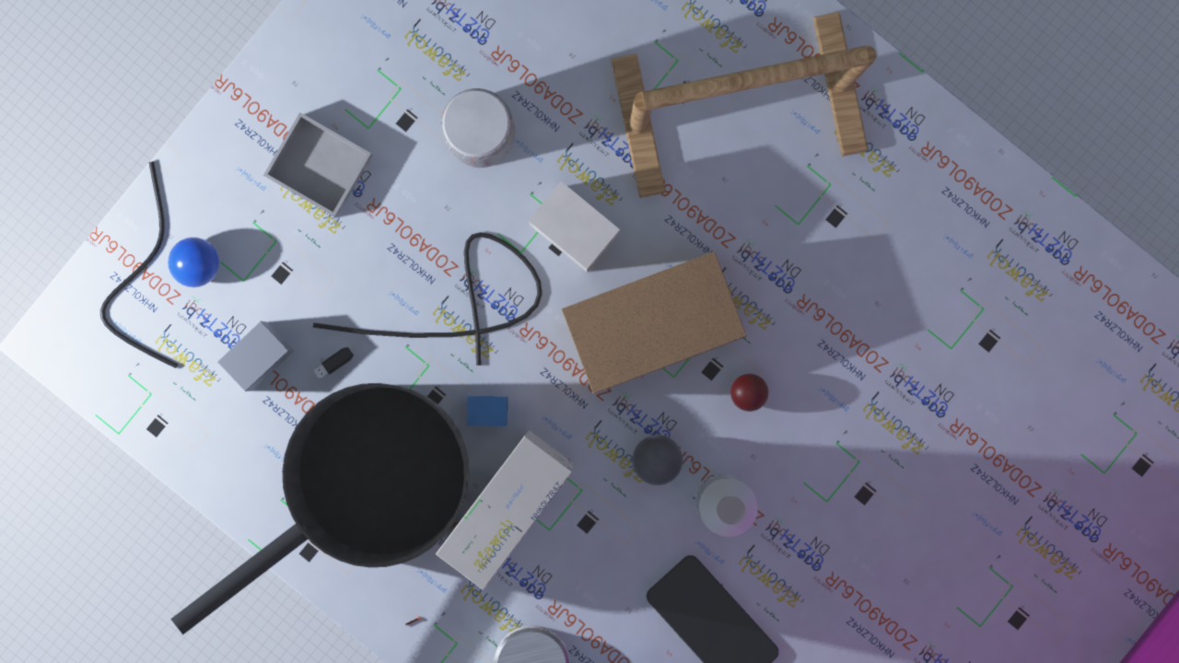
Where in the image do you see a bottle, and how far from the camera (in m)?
(726, 505), 2.597 m

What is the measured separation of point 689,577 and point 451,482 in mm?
288

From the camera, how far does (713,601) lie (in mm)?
2751

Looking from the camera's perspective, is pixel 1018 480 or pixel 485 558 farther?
pixel 1018 480

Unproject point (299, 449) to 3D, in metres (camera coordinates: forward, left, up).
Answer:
(2.735, 0.324, -0.132)

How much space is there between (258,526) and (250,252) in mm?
309

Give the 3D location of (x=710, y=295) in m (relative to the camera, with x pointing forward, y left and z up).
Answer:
(2.695, -0.133, 0.040)

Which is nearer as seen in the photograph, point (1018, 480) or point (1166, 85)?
point (1018, 480)

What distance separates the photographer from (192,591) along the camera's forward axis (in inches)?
137.59

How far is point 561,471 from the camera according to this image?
100.16 inches

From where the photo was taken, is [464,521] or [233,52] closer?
[464,521]

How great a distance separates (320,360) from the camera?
2.762 meters

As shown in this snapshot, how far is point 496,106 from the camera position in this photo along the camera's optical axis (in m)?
2.642

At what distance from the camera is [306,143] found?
276.3 cm

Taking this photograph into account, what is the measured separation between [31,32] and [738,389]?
4.378 feet

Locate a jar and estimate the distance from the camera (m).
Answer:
(478,127), 2.642 m

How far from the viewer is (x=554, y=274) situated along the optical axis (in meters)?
2.764

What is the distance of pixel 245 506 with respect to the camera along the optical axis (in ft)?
9.055

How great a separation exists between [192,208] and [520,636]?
0.607 metres
